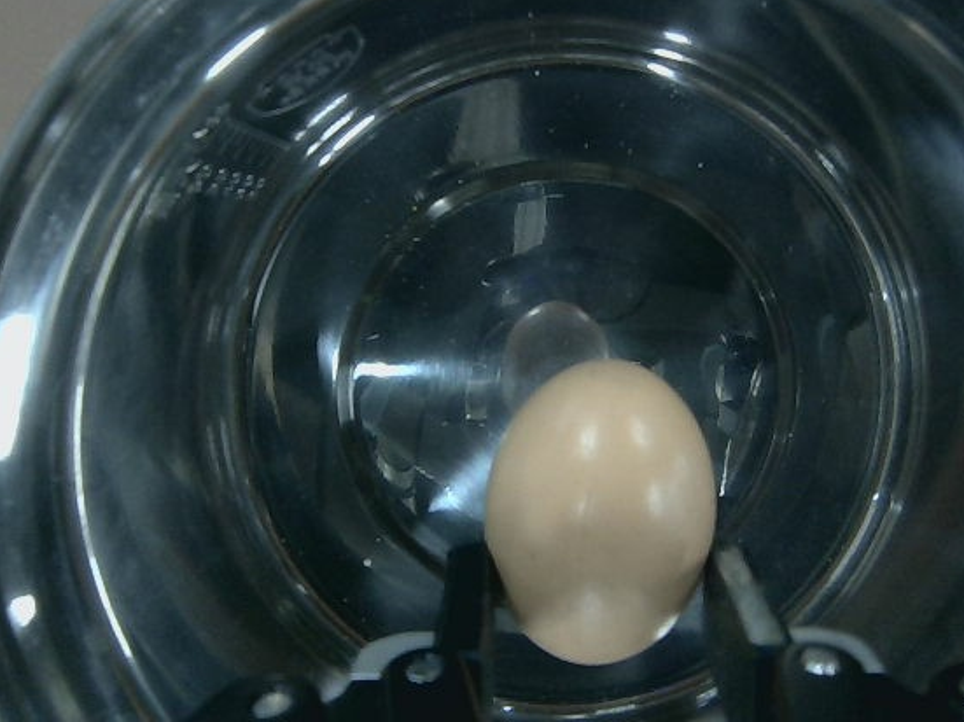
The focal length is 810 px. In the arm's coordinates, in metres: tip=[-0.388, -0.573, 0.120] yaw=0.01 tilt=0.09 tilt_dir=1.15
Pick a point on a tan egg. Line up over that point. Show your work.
Tan egg: pixel (600, 502)
Spot straight below the gripper: (596, 596)
Gap right in the image: about -0.001 m
Gap up in the image: about 0.025 m
Image right, in the arm's axes = (cos(yaw), sin(yaw)) = (cos(0.01), sin(0.01)) = (1.000, 0.010)
Image up, in the arm's axes = (-sin(yaw), cos(yaw)) = (-0.010, 1.000)
Move = gap right * image right + gap up * image up = -0.001 * (1.000, 0.010) + 0.025 * (-0.010, 1.000) = (-0.001, 0.025) m
Target = tip + move = (-0.388, -0.573) + (-0.001, 0.025) = (-0.389, -0.548) m
Length of the move = sqrt((-0.001)^2 + 0.025^2) = 0.025 m
Lined up already (within 0.02 m)? 0.025 >= 0.02, so no
